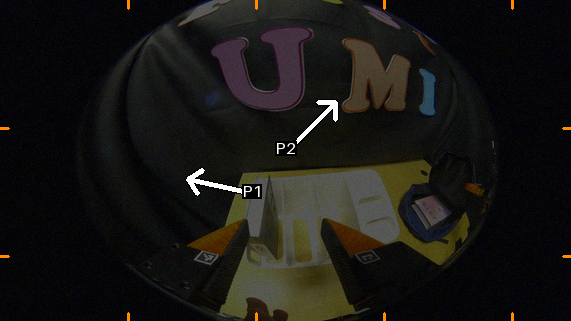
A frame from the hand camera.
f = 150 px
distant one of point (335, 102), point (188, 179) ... point (188, 179)
